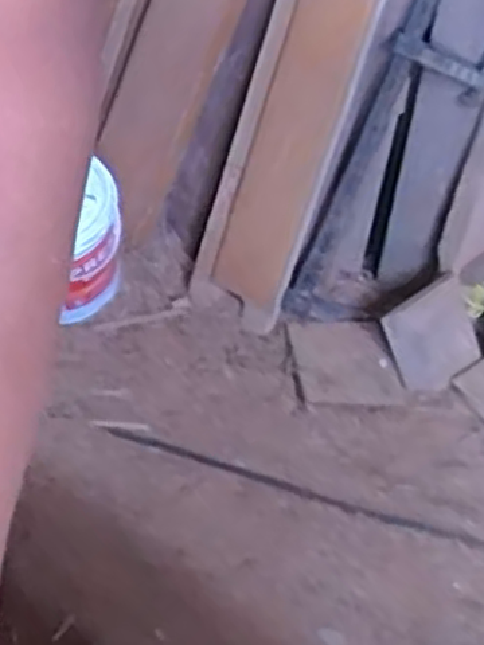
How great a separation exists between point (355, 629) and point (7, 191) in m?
0.921

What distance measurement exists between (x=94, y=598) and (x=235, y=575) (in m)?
0.166

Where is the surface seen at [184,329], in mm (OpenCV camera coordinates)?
(-81, 8, 1265)

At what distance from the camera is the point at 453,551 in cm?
113.0

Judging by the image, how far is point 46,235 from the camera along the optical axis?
277 mm

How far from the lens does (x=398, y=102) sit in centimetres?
125.7

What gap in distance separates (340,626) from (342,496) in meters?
0.146

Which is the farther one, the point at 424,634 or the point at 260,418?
the point at 260,418

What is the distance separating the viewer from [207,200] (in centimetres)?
132.7

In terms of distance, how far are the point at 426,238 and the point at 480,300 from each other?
115 mm

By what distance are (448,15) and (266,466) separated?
66.9 centimetres

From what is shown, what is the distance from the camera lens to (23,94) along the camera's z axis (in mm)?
268

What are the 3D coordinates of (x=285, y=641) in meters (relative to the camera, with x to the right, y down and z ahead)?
(0.044, 0.347, 1.067)

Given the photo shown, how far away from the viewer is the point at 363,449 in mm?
1188

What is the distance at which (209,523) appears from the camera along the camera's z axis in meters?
1.134

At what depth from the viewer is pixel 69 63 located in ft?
0.924

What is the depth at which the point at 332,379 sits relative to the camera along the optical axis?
1223 millimetres

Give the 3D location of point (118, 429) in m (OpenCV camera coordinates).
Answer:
(-0.162, 0.136, 1.187)

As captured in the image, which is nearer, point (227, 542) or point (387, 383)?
point (227, 542)

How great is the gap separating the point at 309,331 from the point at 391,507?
256 millimetres

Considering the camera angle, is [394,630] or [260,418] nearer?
[394,630]
